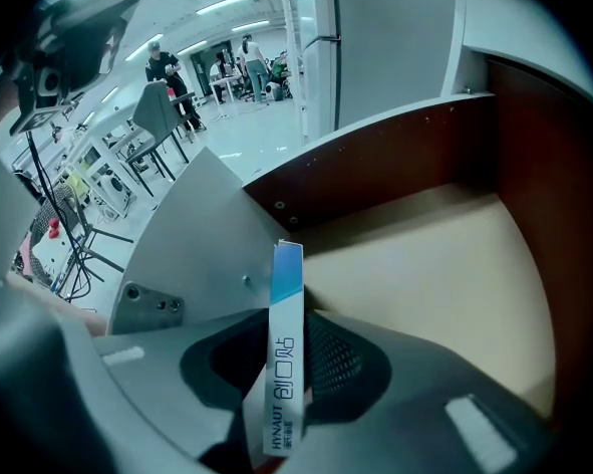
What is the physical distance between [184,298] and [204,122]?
3437 mm

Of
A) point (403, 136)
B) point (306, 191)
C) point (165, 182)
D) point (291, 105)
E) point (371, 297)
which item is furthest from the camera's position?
point (291, 105)

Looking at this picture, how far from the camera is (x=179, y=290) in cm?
6.9

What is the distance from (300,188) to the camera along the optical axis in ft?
0.481

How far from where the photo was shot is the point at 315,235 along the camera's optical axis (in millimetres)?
192

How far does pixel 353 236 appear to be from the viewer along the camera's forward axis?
16.2 cm

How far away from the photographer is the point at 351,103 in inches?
13.72

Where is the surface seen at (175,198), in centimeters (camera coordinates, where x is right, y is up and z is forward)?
(-7.8, 2.5, 8.0)

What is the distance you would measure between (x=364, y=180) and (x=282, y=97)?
366.4 cm

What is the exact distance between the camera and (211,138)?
5.204ft

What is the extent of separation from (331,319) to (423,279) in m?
0.092

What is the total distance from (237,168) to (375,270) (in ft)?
4.080

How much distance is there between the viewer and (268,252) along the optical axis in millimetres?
159

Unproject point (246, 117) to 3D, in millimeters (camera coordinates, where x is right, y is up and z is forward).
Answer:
(-756, 1818, 1883)

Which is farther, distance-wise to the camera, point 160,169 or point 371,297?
point 160,169

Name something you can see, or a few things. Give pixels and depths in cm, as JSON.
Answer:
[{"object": "slim blue-and-white box", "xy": [284, 315], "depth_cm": 9.5}, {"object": "open wooden drawer", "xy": [370, 176], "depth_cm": 12.9}]

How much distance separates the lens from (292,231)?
211 millimetres

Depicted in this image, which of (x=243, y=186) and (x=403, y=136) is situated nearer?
(x=403, y=136)
